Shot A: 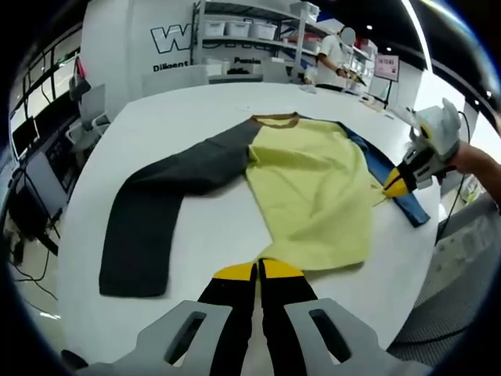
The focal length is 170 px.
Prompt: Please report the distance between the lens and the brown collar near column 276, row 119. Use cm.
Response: 39.0

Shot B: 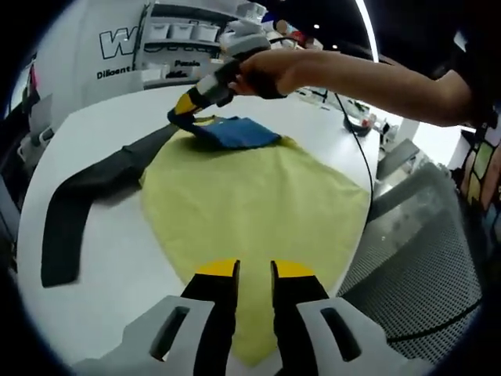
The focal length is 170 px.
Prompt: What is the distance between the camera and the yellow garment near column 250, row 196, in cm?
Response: 22.5

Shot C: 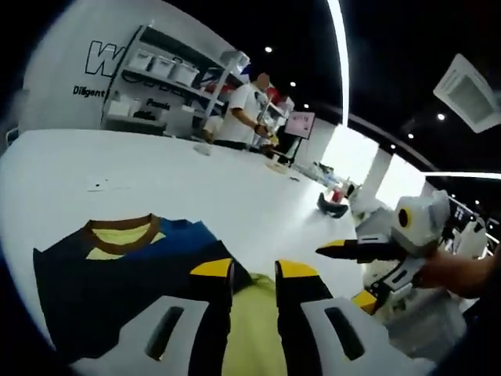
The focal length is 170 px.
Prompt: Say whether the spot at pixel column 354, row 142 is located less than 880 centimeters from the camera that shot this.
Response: Yep

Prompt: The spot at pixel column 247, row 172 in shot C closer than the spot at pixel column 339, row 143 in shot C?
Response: Yep

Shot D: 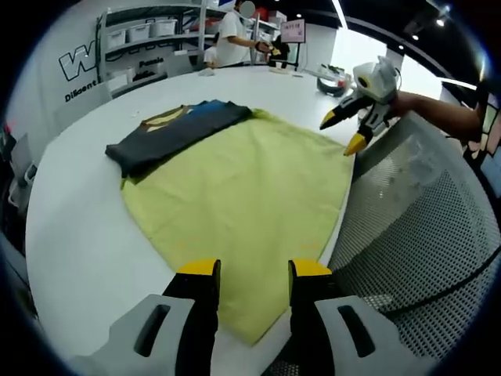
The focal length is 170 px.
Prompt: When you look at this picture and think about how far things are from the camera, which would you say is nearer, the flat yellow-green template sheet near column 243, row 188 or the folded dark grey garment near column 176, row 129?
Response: flat yellow-green template sheet

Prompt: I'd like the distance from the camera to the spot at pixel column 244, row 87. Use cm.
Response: 59.7

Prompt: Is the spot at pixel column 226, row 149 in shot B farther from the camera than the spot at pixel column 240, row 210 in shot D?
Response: Yep

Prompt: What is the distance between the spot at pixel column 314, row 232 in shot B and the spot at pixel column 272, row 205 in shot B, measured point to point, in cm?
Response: 6.7

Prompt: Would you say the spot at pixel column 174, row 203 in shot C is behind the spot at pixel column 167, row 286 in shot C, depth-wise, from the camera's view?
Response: Yep

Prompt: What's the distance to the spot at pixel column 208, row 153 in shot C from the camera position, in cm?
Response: 77.9

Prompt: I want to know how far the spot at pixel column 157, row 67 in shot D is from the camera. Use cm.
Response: 151.9

